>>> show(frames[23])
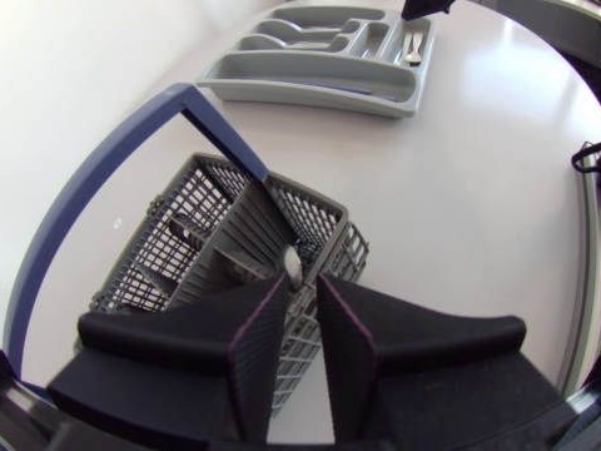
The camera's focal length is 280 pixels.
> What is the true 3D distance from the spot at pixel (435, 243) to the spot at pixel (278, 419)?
22.4 cm
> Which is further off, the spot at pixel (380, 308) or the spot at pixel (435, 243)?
The spot at pixel (435, 243)
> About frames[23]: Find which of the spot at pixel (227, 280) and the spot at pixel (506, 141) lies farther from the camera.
The spot at pixel (506, 141)
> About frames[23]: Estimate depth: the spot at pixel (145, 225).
21.3 cm
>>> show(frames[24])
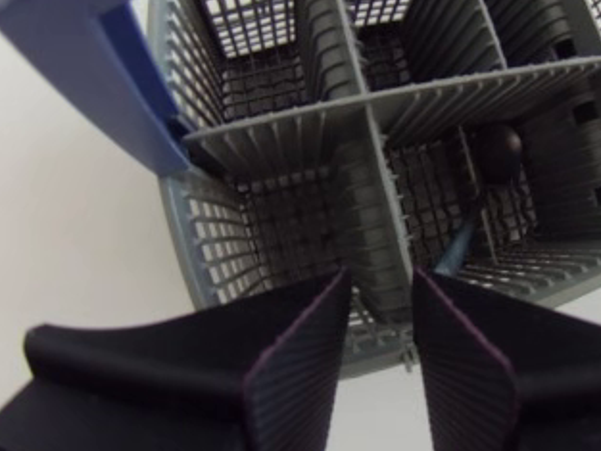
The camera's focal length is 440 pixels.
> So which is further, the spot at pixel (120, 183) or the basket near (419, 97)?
The spot at pixel (120, 183)
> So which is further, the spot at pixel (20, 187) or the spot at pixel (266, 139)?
The spot at pixel (20, 187)
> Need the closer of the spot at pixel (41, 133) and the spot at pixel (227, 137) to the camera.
The spot at pixel (227, 137)
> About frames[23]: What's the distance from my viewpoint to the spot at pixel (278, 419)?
22.1 cm
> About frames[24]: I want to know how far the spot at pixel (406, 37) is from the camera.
21.2 cm
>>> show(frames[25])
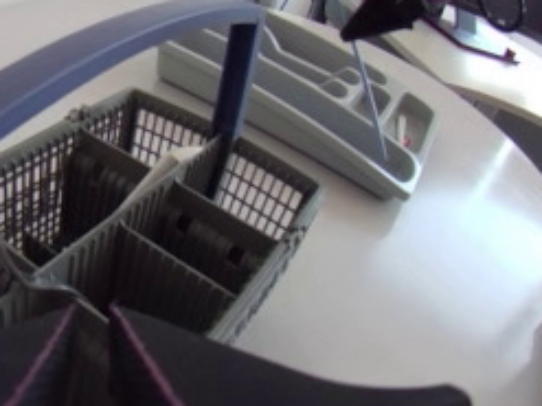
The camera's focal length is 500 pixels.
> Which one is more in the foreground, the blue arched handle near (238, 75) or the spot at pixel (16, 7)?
The blue arched handle near (238, 75)
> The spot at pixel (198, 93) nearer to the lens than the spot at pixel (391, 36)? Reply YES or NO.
YES
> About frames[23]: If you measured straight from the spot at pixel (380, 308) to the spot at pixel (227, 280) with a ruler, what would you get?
15.5 cm
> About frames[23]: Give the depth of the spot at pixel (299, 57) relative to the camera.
38.2 cm
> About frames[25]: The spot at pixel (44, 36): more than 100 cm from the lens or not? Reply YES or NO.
NO
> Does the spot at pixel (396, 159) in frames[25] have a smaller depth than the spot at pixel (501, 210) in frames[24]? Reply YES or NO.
NO
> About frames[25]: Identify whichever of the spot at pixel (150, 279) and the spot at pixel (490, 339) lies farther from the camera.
The spot at pixel (490, 339)
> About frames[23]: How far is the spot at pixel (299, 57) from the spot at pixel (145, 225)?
33.6 cm
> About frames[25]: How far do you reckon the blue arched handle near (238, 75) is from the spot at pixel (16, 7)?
57.8 cm
